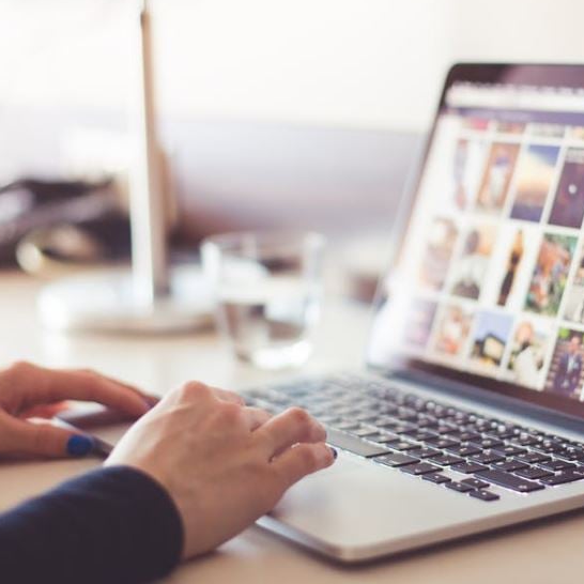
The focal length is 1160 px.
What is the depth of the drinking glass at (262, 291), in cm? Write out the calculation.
Edge pixels: (262, 231), (262, 369)
True size ≈ 13.7 cm
Size in pixels = 369 - 231 = 138 px
Depth = focal length · true size / size in pixels = 1160 · 13.7 / 138 = 115.2 cm
